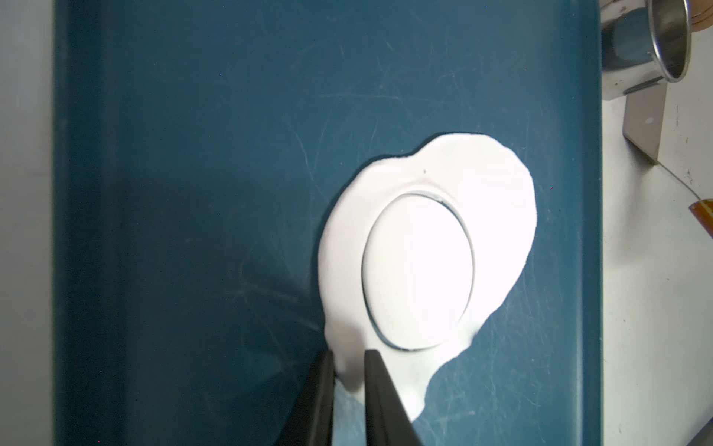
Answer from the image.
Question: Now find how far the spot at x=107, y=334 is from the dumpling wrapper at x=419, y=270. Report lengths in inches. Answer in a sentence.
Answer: The distance separating the dumpling wrapper at x=419, y=270 and the spot at x=107, y=334 is roughly 4.3 in.

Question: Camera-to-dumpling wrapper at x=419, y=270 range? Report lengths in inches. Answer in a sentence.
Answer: In this image, the depth of the dumpling wrapper at x=419, y=270 is roughly 4.4 in.

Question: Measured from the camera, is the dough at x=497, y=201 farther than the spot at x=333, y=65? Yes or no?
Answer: Yes

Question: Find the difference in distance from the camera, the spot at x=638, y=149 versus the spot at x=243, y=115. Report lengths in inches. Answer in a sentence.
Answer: In this image, the spot at x=638, y=149 is behind the spot at x=243, y=115 by roughly 5.3 in.

